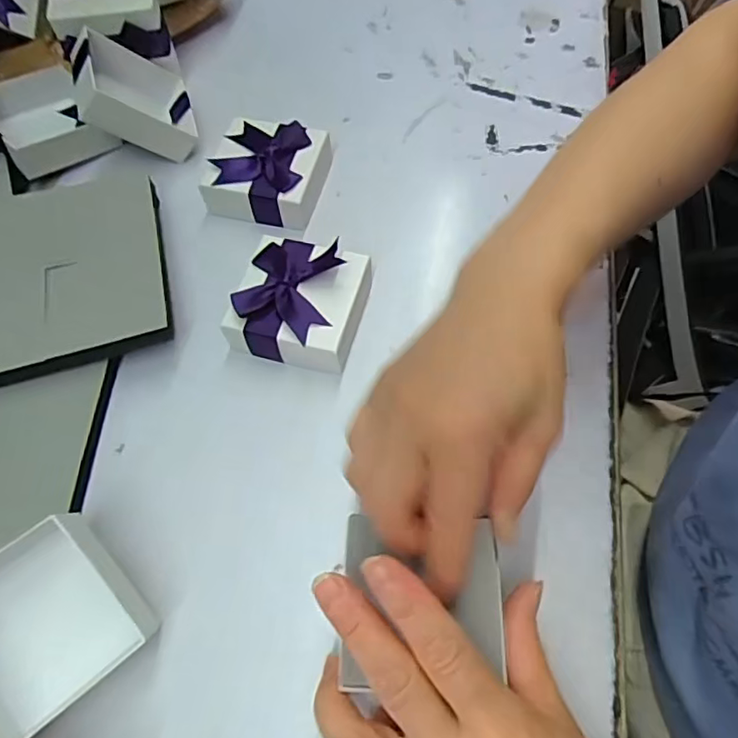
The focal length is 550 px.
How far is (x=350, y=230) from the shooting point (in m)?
0.38

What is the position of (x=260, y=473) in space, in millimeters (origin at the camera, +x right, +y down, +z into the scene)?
(-58, 56, 299)

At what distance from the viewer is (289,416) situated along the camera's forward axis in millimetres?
313

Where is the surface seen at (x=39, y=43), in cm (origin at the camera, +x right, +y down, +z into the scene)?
(-25.8, -25.6, 43.9)

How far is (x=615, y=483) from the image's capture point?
0.29m

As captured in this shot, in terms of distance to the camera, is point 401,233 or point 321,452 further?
point 401,233

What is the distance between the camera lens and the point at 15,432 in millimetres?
295

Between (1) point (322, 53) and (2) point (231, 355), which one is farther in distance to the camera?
(1) point (322, 53)

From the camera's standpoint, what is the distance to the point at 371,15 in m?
0.49

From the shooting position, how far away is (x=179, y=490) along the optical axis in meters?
0.29

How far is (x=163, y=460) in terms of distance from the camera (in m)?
0.30

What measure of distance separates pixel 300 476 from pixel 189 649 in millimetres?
93

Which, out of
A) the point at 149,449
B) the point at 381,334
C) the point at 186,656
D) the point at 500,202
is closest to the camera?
the point at 186,656

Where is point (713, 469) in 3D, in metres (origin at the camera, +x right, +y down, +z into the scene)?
(0.150, 0.044, 0.232)

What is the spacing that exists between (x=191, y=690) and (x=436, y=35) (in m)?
0.51

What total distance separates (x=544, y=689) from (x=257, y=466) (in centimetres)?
17.1

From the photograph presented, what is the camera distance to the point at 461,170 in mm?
401

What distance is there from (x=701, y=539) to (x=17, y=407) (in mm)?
344

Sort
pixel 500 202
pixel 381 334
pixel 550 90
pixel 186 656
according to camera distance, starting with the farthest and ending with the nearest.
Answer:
pixel 550 90, pixel 500 202, pixel 381 334, pixel 186 656

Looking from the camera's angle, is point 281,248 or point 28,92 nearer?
point 281,248

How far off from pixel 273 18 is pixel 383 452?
445mm

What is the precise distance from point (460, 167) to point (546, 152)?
0.222 feet

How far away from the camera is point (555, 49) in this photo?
0.47 meters
